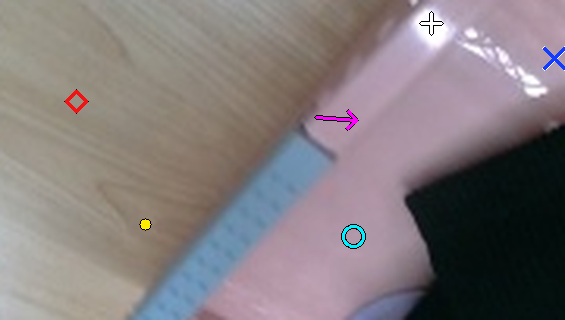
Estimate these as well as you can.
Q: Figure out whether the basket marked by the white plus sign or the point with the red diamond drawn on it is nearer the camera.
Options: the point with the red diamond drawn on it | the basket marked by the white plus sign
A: the basket marked by the white plus sign
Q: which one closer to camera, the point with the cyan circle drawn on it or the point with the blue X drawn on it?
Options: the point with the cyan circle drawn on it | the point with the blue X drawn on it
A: the point with the blue X drawn on it
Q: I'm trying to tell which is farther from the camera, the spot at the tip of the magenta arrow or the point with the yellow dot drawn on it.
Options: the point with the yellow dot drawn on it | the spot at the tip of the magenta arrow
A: the point with the yellow dot drawn on it
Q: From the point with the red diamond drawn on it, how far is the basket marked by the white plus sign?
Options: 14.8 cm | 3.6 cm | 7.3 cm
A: 14.8 cm
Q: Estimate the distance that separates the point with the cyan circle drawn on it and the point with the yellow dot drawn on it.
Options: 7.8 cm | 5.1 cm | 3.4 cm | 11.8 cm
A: 7.8 cm
